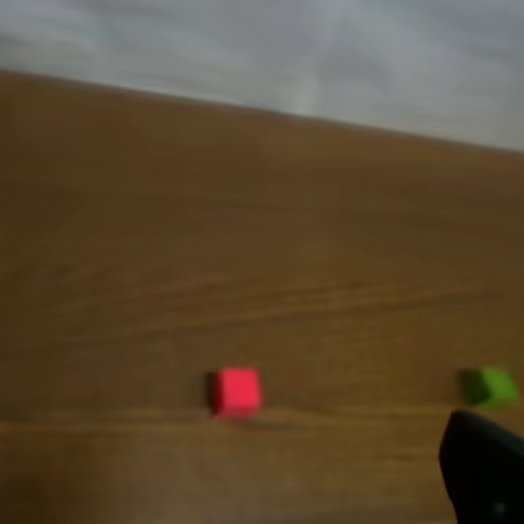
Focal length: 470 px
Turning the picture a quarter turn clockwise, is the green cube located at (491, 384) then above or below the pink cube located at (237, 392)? Below.
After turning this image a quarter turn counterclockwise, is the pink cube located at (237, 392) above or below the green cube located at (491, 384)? Below.
